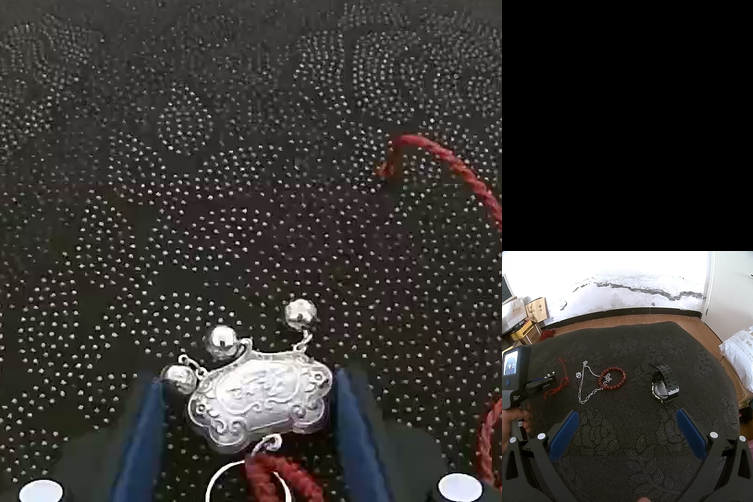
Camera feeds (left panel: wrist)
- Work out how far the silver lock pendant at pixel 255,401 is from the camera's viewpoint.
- 0.119 m
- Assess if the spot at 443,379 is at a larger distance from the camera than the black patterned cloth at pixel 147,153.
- no
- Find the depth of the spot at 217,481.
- 0.119 m
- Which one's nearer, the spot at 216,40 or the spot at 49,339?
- the spot at 49,339
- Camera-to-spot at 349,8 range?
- 0.205 m
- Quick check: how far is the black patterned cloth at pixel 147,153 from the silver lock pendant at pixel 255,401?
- 0.084 m
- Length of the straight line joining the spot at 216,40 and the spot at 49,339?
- 0.121 m
